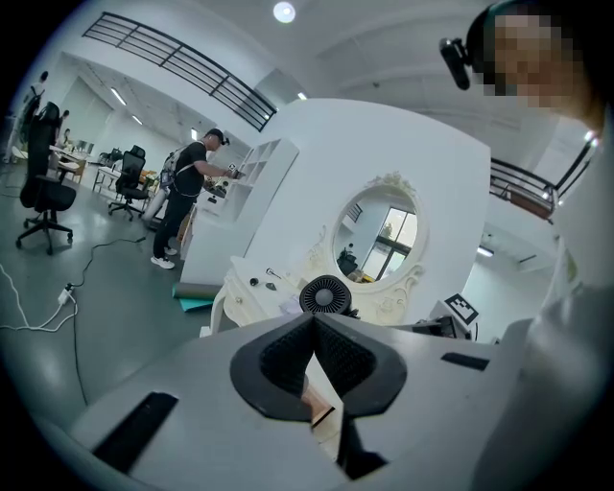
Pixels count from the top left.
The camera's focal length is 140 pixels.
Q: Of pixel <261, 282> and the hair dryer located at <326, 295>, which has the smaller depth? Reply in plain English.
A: The hair dryer located at <326, 295>, by the look of it.
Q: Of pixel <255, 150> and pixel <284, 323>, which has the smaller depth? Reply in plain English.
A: Pixel <284, 323>, by the look of it.
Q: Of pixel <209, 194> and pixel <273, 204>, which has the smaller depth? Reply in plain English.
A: Pixel <273, 204>, by the look of it.
